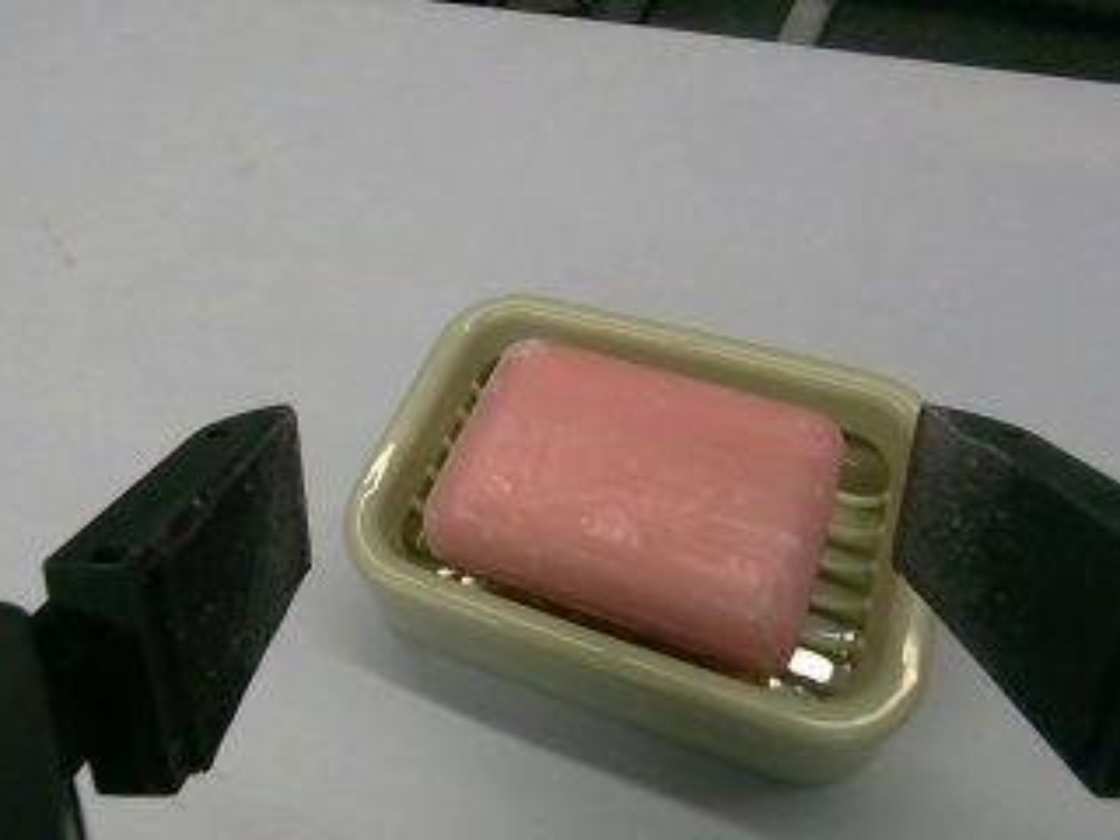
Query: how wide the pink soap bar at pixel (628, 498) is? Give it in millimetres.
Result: 52 mm
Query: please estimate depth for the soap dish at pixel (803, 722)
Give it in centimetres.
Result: 13.6 cm
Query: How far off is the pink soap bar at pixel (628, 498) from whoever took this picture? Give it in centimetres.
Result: 14.7 cm
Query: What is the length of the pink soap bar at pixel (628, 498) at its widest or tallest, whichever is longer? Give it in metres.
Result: 0.073 m
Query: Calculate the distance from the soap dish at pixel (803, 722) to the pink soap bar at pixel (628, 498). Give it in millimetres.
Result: 51 mm
